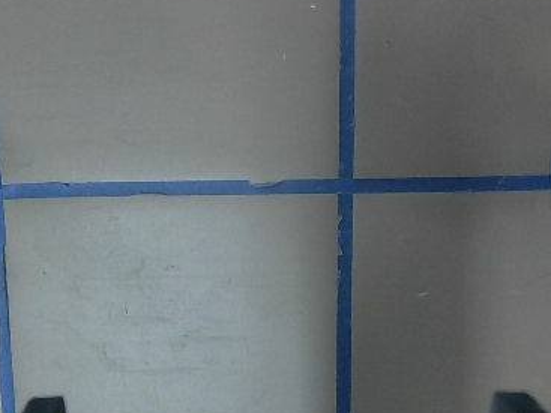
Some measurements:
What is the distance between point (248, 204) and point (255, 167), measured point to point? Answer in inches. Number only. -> 1.0
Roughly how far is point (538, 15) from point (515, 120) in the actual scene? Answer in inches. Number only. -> 2.6
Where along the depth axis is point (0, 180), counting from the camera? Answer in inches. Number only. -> 18.6
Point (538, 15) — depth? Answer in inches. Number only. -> 18.0
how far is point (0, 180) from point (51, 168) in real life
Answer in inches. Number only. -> 1.5
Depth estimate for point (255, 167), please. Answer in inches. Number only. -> 18.5
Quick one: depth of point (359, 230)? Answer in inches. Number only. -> 18.6
